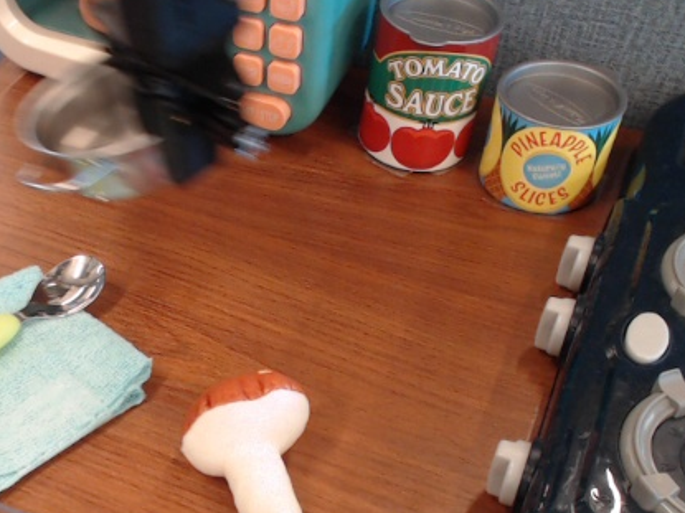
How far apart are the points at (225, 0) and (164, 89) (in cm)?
4.8
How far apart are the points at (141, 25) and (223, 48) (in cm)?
3.7
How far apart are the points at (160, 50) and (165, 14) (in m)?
0.016
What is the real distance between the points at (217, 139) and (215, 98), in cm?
2.7
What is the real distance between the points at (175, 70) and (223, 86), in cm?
2.4
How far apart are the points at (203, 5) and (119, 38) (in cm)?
4.6
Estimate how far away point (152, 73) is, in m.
0.419
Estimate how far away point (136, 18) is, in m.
0.404
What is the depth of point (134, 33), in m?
0.413
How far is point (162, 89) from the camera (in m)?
0.438
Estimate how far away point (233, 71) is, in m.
0.409
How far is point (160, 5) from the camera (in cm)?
39.1
